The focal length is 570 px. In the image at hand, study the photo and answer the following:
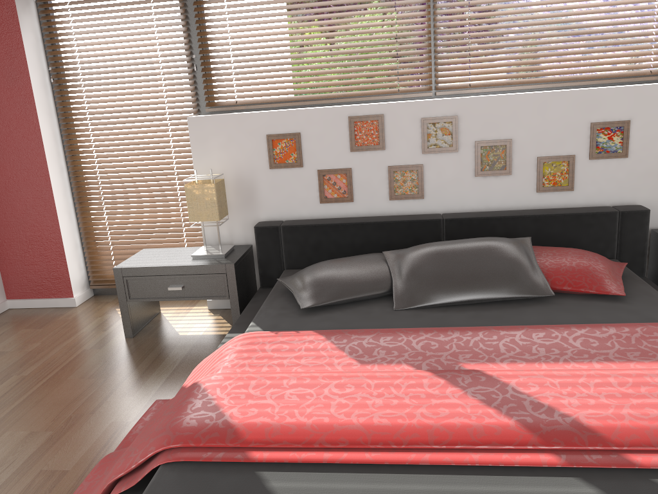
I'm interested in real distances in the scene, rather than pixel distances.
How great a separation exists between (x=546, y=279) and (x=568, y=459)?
129cm

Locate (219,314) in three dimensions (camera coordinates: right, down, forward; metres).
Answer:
(-0.68, 0.42, 3.55)

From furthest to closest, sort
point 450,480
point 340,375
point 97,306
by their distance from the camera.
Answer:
point 97,306 > point 340,375 > point 450,480

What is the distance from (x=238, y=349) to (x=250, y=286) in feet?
3.89

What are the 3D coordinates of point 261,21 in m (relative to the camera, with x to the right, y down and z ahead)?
(-0.40, -1.36, 3.43)

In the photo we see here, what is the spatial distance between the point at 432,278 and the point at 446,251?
0.17 m

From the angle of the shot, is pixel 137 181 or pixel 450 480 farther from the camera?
pixel 137 181

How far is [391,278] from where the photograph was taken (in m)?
2.75

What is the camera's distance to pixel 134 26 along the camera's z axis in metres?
3.53

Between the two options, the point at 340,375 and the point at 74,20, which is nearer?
the point at 340,375

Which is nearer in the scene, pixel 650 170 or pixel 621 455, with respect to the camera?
pixel 621 455

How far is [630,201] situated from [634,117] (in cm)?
46

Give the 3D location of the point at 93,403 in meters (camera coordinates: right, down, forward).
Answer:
(-1.07, 0.71, 2.58)

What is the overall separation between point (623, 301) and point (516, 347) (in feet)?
2.46

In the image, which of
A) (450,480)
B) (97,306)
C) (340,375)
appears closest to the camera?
(450,480)

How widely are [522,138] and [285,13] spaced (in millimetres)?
1567

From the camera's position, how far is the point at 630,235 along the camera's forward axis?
9.99 ft

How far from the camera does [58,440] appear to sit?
2309mm

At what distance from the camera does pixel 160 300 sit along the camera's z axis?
10.5ft

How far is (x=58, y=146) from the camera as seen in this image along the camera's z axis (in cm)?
377

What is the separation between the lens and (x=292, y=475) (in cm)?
151

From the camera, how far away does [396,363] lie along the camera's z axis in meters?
2.02

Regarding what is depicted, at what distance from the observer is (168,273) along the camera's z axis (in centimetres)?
315
